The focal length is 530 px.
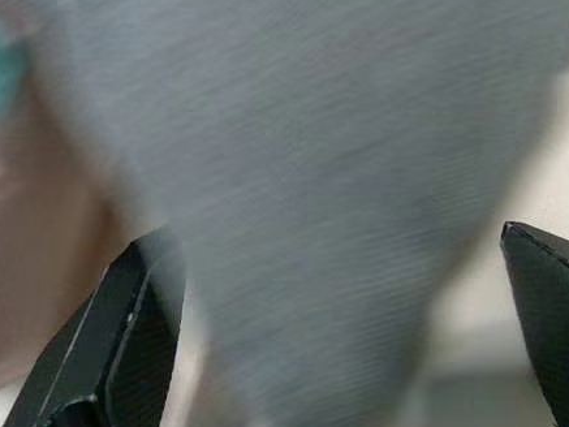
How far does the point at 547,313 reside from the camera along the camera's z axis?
0.305ft

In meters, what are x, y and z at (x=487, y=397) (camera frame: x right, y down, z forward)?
(0.039, 0.035, 0.102)

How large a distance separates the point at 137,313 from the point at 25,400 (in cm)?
1.8

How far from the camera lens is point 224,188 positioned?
82 mm

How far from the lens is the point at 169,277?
8.6 cm

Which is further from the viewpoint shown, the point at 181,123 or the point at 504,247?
the point at 504,247

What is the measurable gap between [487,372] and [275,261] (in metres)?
0.05

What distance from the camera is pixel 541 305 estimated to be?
9.5 cm

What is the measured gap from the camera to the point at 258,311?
86mm

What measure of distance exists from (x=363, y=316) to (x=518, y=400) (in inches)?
1.51

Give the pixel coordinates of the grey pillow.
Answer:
(320, 123)

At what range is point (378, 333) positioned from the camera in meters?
0.09

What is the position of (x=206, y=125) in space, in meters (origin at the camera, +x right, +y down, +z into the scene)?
(-0.012, -0.014, 0.082)

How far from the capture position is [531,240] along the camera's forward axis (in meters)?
0.10

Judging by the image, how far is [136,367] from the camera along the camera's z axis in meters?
0.08
